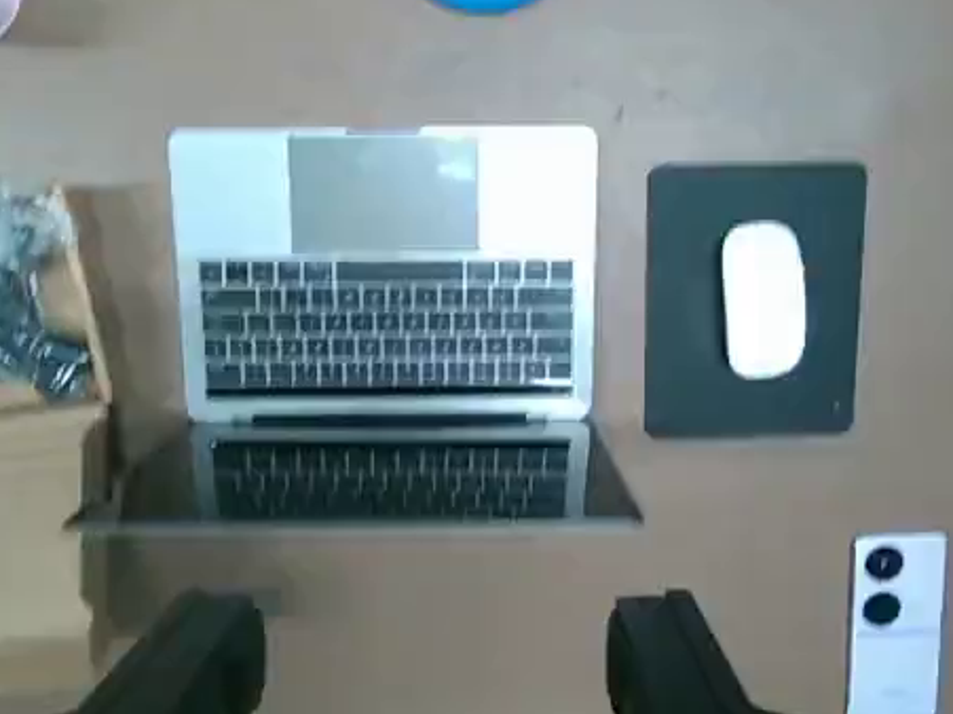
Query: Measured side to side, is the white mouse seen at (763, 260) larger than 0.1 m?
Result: No.
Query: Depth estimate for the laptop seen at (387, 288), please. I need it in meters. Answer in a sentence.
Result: The laptop seen at (387, 288) lies at roughly 0.604 m from the camera.
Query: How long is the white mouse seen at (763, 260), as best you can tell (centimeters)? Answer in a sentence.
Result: The length of the white mouse seen at (763, 260) is about 11.4 cm.
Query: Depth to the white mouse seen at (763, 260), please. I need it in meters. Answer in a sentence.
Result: In this image, the depth of the white mouse seen at (763, 260) is roughly 0.587 m.
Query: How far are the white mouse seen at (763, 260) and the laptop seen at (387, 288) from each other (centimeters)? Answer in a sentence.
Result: distance from the white mouse seen at (763, 260) to the laptop seen at (387, 288) is roughly 27.3 cm
